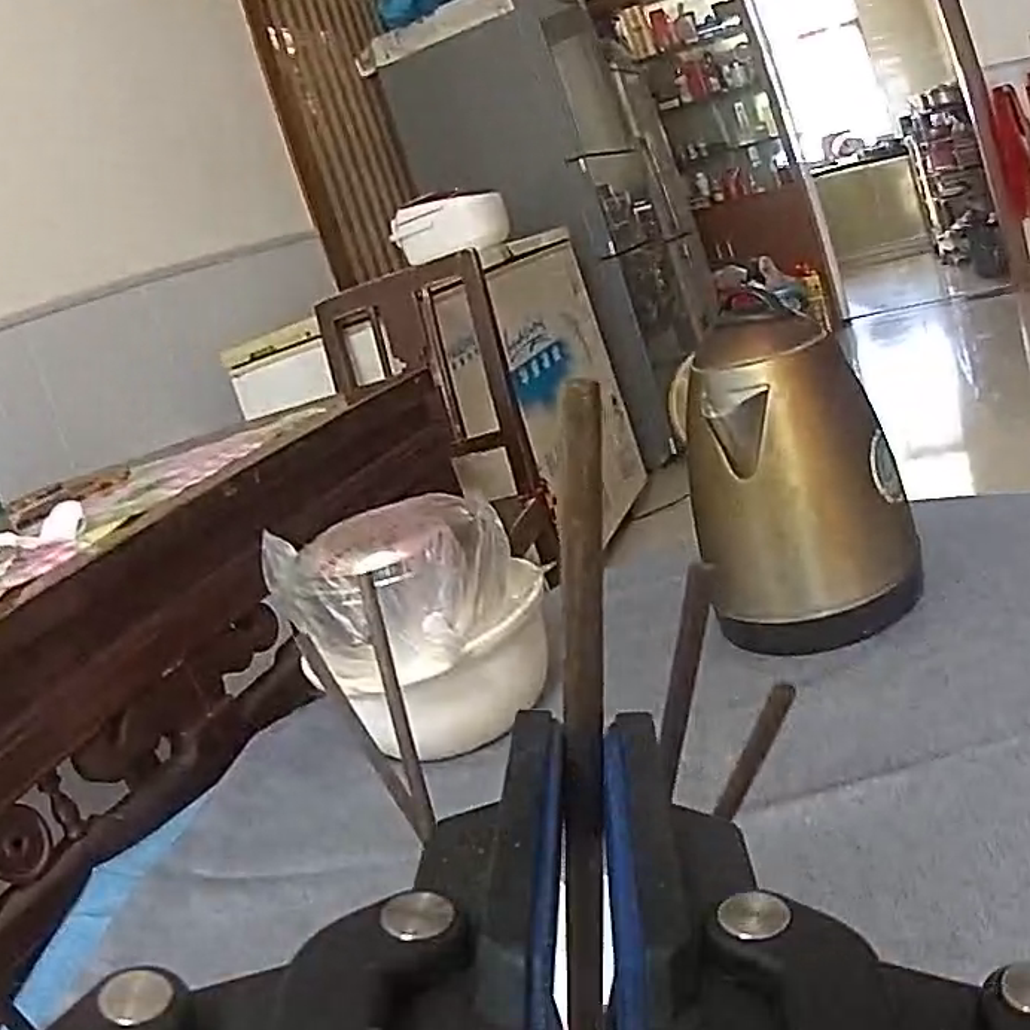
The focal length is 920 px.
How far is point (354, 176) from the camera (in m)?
2.838
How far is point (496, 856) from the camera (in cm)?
8.8
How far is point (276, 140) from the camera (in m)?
2.492
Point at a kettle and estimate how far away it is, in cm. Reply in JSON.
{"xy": [808, 538], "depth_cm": 57.0}
